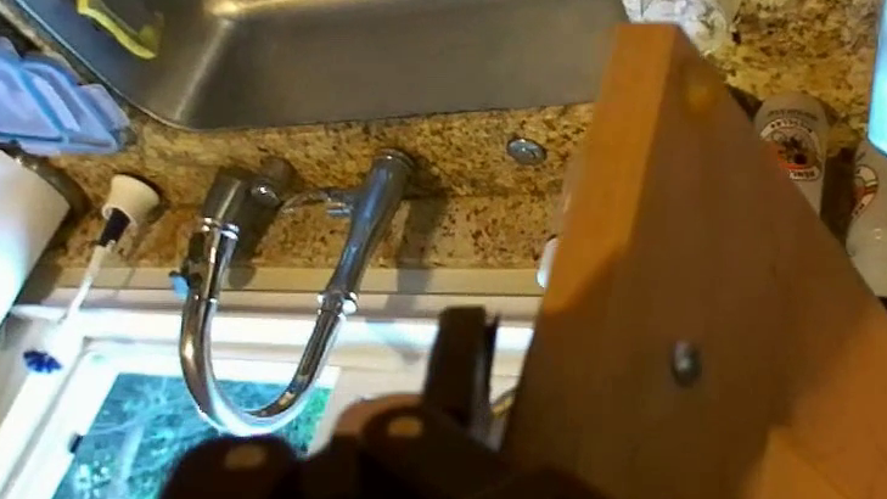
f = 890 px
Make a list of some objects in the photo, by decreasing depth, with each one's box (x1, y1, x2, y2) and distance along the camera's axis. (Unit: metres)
- white dish brush: [23, 174, 161, 374], 1.413 m
- chrome faucet: [179, 150, 414, 436], 1.263 m
- clear bottle: [754, 92, 831, 215], 0.863 m

